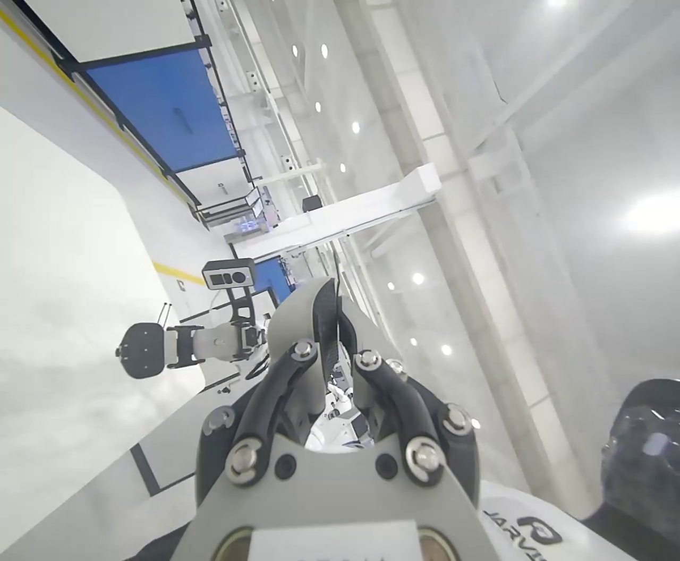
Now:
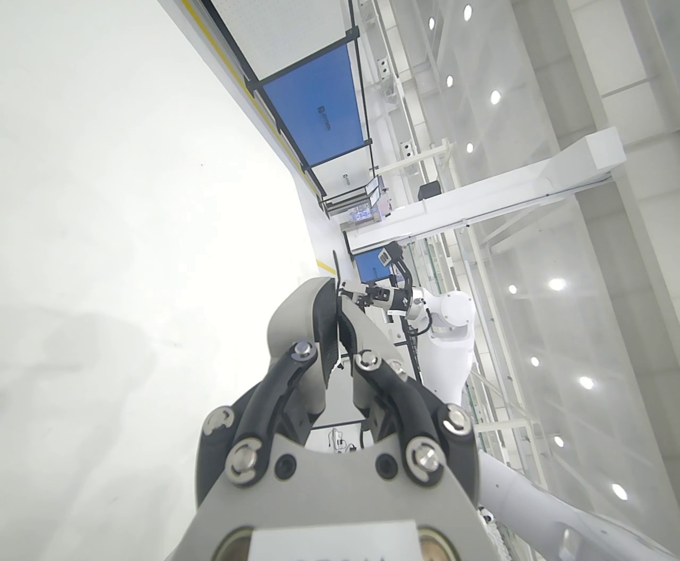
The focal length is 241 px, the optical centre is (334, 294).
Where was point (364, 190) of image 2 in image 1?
[245, 201]
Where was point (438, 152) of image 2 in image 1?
[315, 169]
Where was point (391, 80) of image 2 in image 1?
[263, 94]
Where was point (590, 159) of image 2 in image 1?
[422, 185]
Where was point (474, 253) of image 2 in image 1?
[357, 258]
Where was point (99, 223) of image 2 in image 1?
out of view
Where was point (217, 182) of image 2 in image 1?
out of view
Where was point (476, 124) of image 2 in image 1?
[343, 147]
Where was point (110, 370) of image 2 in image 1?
out of view
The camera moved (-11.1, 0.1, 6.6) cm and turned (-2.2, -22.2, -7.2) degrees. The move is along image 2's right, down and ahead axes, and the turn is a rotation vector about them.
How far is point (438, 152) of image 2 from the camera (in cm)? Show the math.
Match in image 1: (315, 169)
Lens distortion: small
Corrected for the turn = (315, 169) rotated by (2.2, 22.2, 7.2) degrees = (430, 154)
Disparity in x = 430 − 438 = -8 px, too small to triangulate
Estimated depth ≈ 445.5 cm
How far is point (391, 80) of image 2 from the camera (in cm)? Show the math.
Match in image 1: (263, 94)
Lens distortion: small
Corrected for the turn = (263, 94) rotated by (2.2, 22.2, 7.2) degrees = (384, 80)
Disparity in x = 384 − 391 = -7 px, too small to triangulate
Estimated depth ≈ 439.2 cm
